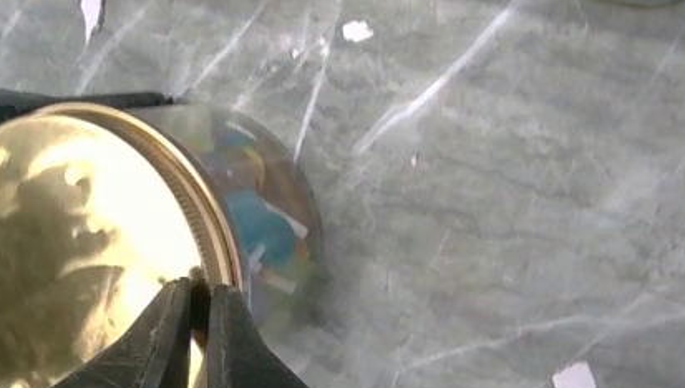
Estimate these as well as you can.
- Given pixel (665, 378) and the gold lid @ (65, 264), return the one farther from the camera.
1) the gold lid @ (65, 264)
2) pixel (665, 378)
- 2)
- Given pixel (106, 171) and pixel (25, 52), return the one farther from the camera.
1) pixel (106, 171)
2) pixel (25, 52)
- 2)
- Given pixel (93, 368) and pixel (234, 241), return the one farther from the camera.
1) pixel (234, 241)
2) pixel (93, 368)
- 1)
